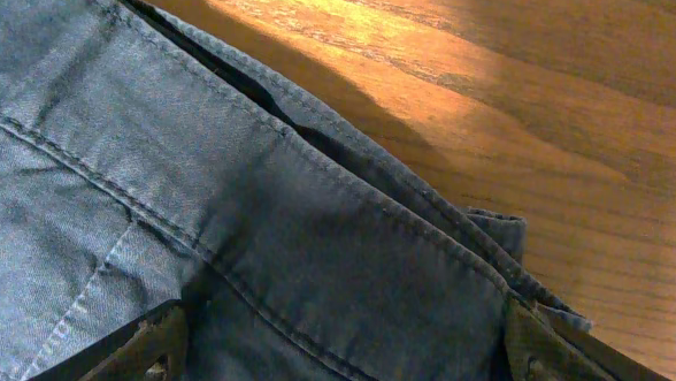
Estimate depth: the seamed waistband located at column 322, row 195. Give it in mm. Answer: 100 millimeters.
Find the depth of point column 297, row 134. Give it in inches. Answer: 4.0 inches.
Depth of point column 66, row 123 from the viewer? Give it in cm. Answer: 10.7 centimeters.
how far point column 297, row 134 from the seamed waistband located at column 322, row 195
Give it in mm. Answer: 18 millimeters.
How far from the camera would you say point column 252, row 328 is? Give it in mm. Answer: 100 millimeters.
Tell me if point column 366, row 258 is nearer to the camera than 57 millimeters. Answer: Nope.
